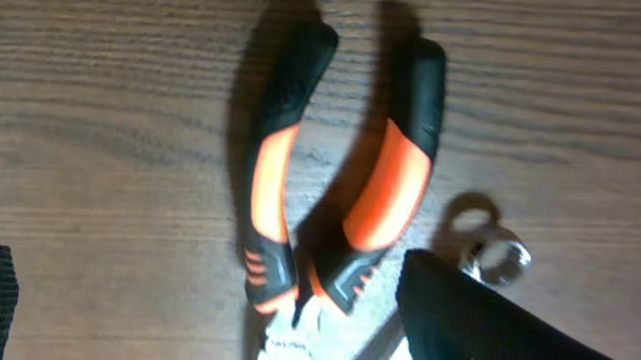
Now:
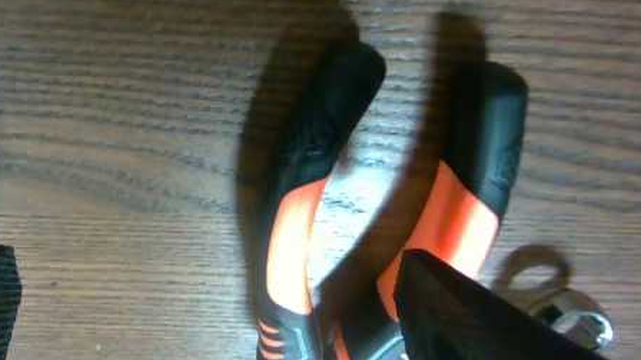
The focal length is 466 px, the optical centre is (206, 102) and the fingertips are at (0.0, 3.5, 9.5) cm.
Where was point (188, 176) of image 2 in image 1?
[188, 133]
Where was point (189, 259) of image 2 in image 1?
[189, 205]
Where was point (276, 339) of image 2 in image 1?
[260, 266]
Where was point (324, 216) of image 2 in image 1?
[298, 168]
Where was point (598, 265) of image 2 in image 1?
[521, 209]
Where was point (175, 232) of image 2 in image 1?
[178, 182]
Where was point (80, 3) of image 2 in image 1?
out of view
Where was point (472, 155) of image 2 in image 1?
[408, 110]
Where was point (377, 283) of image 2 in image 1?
[342, 223]
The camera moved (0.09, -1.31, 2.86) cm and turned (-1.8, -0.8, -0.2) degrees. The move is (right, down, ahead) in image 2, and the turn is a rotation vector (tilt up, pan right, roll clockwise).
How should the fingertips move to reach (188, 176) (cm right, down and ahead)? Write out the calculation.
Match in image 1: (188, 133)
Lens distortion: small
Corrected for the turn = (188, 133) rotated by (1.8, 0.8, 0.2) degrees = (194, 118)
Shift in y = 118 − 176 = -58 px
Pixels from centre = 118 − 102 = 16 px
Depth = (focal length × move down − pixels from centre × move ahead) ÷ shift = (466 × (-1.31) − 16 × 2.86) ÷ (-58) = (-610.46 − 45.76) ÷ (-58) = -656.22 ÷ (-58) = 11.3 cm
Right of the camera = (x − centre x) × depth ÷ focal length = (188 − 206) × 11.3 ÷ 466 = -0.4 cm
Down from the camera = (y − centre y) × depth ÷ focal length = (176 − 102) × 11.3 ÷ 466 = 1.8 cm
Offset = (right, down, depth) − fingertips = (-0.4, 1.8, 11.3) − (0.0, 3.5, 9.5) = (-0.4, -1.7, 1.8) cm
Would closing now pinch that exact spot? no
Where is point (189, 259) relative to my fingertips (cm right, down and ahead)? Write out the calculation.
Match in image 1: (189, 205)
Lens distortion: small
Corrected for the turn = (189, 205) rotated by (1.8, 0.8, 0.2) degrees = (195, 190)
Shift in y = 190 − 259 = -69 px
Pixels from centre = 190 − 102 = 88 px
Depth = (focal length × move down − pixels from centre × move ahead) ÷ shift = (466 × (-1.31) − 88 × 2.86) ÷ (-69) = (-610.46 − 251.68) ÷ (-69) = -862.14 ÷ (-69) = 12.5 cm
Right of the camera = (x − centre x) × depth ÷ focal length = (189 − 206) × 12.5 ÷ 466 = -0.5 cm
Down from the camera = (y − centre y) × depth ÷ focal length = (259 − 102) × 12.5 ÷ 466 = 4.2 cm
Offset = (right, down, depth) − fingertips = (-0.5, 4.2, 12.5) − (0.0, 3.5, 9.5) = (-0.5, 0.7, 3.0) cm
Would closing now pinch that exact spot? no
